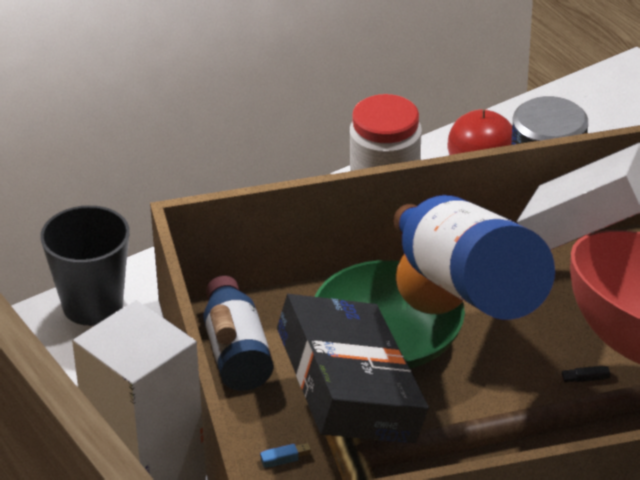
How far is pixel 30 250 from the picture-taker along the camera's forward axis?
7.360ft

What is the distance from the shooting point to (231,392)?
6.202ft

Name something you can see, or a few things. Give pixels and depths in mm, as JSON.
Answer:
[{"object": "plug", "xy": [284, 454], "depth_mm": 1815}, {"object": "cup", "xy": [87, 261], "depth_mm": 1900}]

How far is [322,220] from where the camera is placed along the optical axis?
6.452 feet

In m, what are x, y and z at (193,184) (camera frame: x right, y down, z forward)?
(-0.142, -0.062, 2.328)

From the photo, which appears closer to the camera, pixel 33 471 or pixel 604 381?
pixel 33 471

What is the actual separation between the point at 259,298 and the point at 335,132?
18.32 inches

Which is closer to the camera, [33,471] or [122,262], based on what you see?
[33,471]

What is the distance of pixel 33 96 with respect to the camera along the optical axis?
6.987 ft

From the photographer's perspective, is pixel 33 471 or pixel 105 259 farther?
pixel 105 259

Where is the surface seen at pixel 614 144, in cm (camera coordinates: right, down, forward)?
(28.3, -9.2, 199.4)

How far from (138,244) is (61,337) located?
387 millimetres

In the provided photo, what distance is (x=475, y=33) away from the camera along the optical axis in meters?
2.454

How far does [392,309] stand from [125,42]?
0.428 metres

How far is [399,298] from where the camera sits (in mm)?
1971

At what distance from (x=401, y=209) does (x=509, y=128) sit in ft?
0.733

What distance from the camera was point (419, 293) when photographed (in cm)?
188.5

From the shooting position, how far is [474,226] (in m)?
1.678
